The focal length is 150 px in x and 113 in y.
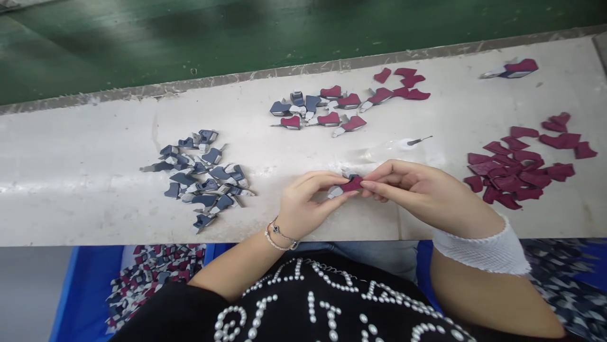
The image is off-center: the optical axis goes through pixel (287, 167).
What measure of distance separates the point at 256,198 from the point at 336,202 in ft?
0.48

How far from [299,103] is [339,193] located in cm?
21.4

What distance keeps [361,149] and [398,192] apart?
4.77 inches

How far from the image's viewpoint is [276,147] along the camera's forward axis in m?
0.28

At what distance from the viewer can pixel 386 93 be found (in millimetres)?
251

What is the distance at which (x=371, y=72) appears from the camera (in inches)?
10.70

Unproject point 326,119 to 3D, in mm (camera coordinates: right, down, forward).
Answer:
(67, -110, 256)

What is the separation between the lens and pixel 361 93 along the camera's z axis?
0.894 feet

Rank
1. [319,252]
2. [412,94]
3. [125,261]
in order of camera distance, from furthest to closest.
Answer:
[125,261] > [319,252] > [412,94]

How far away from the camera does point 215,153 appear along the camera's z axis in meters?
0.28

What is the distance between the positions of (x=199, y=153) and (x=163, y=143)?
0.09 metres

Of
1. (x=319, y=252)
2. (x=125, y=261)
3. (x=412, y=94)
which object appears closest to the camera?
(x=412, y=94)

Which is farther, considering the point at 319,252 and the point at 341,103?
the point at 319,252

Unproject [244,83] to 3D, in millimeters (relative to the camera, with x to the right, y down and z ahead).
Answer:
(-87, -224, 301)

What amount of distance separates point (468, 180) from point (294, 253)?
1.166ft

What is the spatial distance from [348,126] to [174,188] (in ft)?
1.15

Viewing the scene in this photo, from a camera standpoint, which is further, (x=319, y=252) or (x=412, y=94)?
(x=319, y=252)

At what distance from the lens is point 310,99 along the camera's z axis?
0.859 ft

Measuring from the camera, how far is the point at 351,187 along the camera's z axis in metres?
0.20

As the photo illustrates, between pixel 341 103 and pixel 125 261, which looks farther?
pixel 125 261

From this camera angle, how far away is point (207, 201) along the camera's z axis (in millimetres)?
264

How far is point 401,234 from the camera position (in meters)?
0.24

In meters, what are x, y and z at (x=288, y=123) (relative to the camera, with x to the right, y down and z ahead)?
(0.002, -0.104, 0.267)
